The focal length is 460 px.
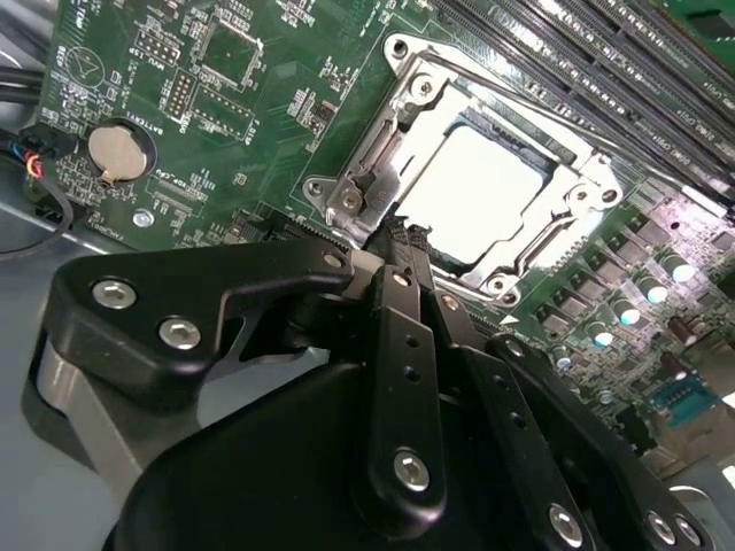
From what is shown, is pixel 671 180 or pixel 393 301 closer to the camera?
pixel 393 301

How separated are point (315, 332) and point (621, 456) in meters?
0.070

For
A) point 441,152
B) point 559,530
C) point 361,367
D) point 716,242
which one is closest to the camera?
point 559,530

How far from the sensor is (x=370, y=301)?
11.1cm

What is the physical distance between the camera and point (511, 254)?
0.176 meters

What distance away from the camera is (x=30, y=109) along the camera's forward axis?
0.170m

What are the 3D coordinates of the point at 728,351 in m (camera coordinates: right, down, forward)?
(0.156, 0.034, 0.194)

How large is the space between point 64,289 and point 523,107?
0.140m

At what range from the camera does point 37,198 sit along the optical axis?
0.559 feet

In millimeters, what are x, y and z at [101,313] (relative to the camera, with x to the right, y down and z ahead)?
(-38, 6, 66)

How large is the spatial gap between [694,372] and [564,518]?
0.188 m

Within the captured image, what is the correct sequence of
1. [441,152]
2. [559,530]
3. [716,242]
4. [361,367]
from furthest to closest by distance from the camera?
[716,242] > [441,152] > [361,367] > [559,530]

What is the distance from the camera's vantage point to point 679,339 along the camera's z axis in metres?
0.196

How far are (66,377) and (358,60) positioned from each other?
0.121 metres

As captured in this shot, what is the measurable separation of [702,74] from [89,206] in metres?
0.219

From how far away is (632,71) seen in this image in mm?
143

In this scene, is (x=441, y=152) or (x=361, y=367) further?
(x=441, y=152)

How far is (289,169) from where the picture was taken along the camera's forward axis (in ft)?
0.542

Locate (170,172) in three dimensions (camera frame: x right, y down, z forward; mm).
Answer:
(-72, -37, 167)

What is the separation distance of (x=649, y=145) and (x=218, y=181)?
6.04 inches

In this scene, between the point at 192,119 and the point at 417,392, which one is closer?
the point at 417,392

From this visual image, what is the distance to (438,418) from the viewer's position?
75 millimetres

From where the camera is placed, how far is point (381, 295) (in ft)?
0.352
